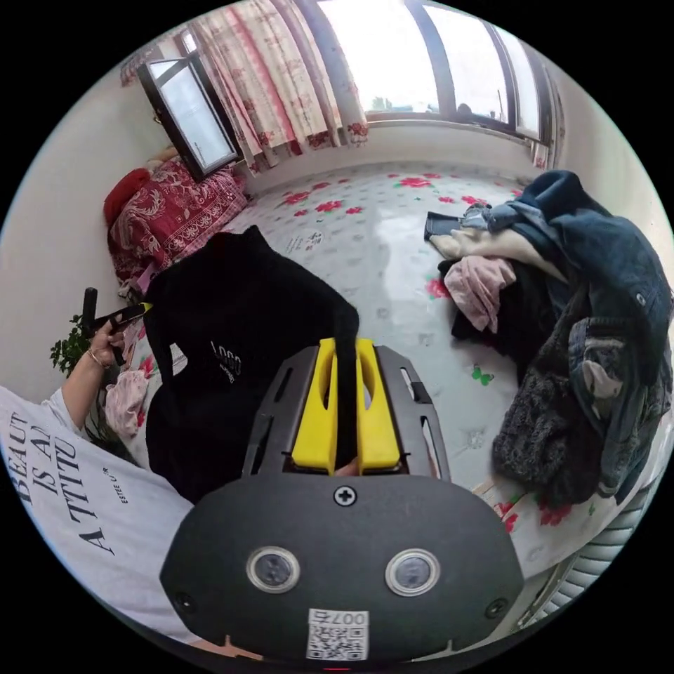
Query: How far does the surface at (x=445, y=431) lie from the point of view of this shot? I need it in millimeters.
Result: roughly 331 millimeters
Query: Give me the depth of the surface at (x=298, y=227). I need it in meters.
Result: roughly 0.886 meters
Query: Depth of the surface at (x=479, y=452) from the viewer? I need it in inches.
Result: roughly 11.5 inches
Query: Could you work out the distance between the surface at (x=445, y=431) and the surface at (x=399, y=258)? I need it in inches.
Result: roughly 20.9 inches
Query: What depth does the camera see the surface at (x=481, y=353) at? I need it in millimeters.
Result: roughly 388 millimeters
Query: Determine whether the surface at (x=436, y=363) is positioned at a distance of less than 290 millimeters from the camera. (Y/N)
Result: N
